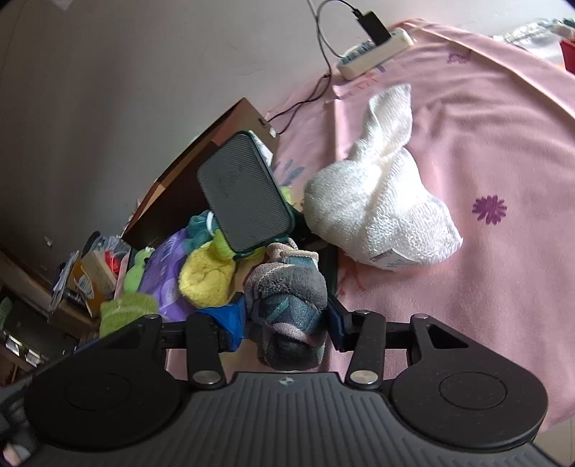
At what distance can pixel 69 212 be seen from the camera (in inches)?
42.74

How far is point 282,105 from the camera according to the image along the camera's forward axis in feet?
2.198

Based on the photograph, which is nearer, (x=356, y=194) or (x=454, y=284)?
(x=454, y=284)

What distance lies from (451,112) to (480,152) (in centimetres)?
7.5

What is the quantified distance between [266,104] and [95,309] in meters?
1.001

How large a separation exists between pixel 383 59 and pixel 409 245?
17.63 inches

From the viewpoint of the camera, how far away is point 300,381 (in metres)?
0.056

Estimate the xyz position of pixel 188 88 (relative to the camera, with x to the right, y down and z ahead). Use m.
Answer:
(-0.299, -0.441, 0.688)

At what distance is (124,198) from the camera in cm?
100.9

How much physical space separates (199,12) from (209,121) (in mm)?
358

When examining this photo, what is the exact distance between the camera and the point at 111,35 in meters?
0.525

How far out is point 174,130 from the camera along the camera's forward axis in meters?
0.790

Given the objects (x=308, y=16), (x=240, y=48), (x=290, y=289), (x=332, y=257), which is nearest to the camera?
(x=290, y=289)

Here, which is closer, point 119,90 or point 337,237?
point 337,237

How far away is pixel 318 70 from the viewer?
2.110ft

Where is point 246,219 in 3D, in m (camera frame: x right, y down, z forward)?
(-0.031, -0.011, 0.204)

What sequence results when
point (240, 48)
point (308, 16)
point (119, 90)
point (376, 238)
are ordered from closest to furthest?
1. point (376, 238)
2. point (308, 16)
3. point (240, 48)
4. point (119, 90)

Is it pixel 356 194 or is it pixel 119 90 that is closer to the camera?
pixel 356 194

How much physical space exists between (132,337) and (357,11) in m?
0.572

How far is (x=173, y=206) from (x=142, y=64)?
1.953 feet

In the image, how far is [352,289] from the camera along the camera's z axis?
0.189 m

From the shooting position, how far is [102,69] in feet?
1.995

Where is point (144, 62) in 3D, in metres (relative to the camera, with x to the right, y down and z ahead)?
(-0.440, -0.527, 0.614)
